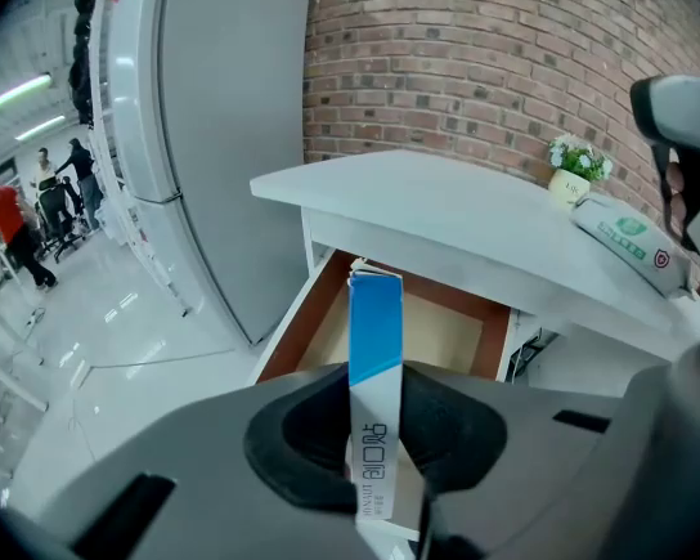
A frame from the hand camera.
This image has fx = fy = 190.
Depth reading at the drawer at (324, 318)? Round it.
15 in.
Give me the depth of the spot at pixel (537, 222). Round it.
6 in.
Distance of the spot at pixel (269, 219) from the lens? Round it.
26 in.
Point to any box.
(372, 368)
